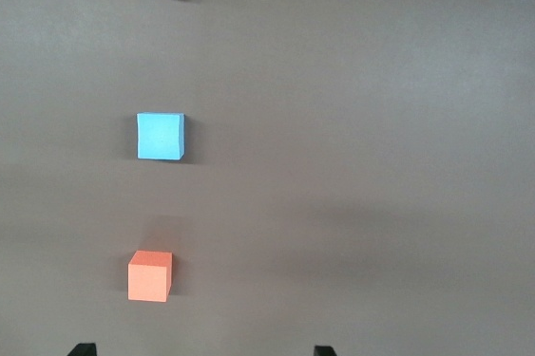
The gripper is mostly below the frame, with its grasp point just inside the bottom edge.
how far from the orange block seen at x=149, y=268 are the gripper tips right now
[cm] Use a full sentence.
Measured from the fingertips, the orange block seen at x=149, y=268 is 42.5 centimeters away.

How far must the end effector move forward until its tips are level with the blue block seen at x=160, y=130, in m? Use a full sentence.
Along where the gripper points, the separation between its tips and the blue block seen at x=160, y=130 is 0.365 meters.

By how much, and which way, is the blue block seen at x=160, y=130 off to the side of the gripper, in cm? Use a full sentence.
For the fingers to line up with the blue block seen at x=160, y=130, the hand should shift 8.7 centimeters to the left.

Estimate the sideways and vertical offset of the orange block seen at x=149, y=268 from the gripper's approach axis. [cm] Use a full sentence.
The sideways and vertical offset from the gripper's axis to the orange block seen at x=149, y=268 is 11.5 centimeters to the left and 6.2 centimeters down.

